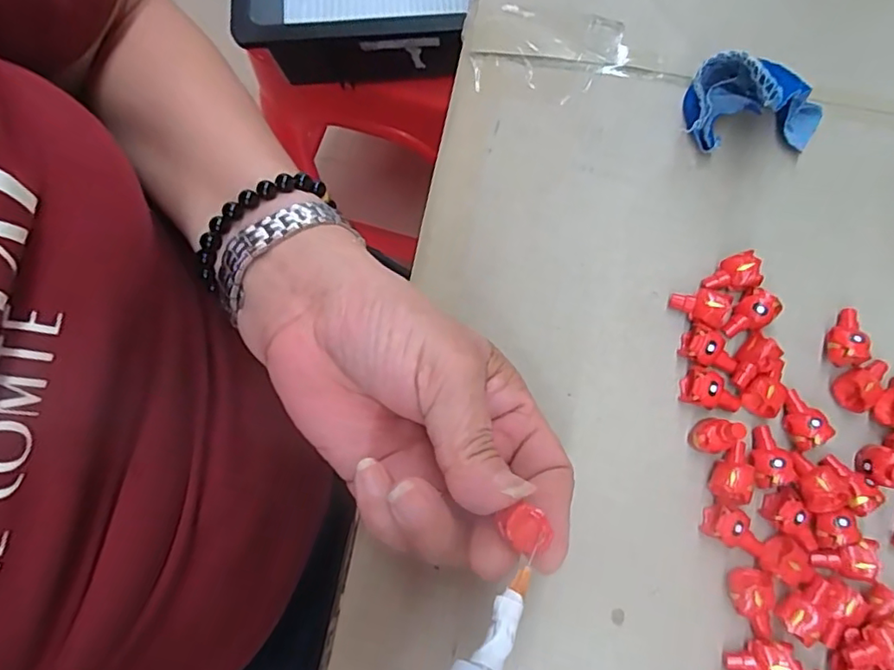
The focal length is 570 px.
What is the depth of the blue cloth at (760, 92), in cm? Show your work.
Edges: (682, 108), (821, 108)
True size ~ 6.3 cm
Size in pixels = 821 - 682 = 139 px
Distance from the camera = focal length * true size / size in pixels = 570 * 6.3 / 139 = 25.8 cm
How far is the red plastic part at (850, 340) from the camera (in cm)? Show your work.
Edges: (847, 306), (847, 366)
True size ~ 2.6 cm
Size in pixels = 366 - 306 = 60 px
Distance from the camera = focal length * true size / size in pixels = 570 * 2.6 / 60 = 24.7 cm
